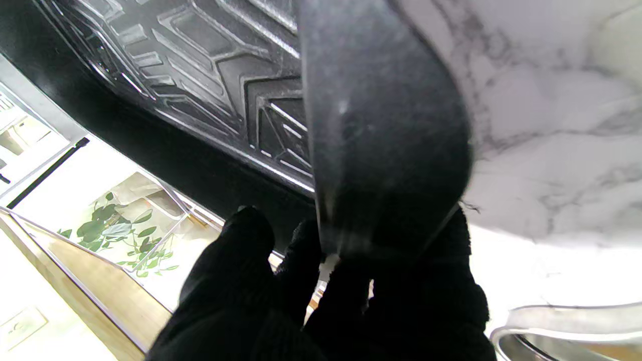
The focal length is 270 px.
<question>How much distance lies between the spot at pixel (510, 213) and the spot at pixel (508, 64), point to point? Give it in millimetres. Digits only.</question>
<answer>71</answer>
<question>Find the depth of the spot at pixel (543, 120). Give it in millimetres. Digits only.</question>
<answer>88</answer>
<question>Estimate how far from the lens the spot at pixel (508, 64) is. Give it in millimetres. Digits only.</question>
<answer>82</answer>
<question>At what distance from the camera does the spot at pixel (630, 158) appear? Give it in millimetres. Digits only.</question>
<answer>82</answer>
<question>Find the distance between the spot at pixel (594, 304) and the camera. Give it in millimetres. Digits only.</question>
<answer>136</answer>
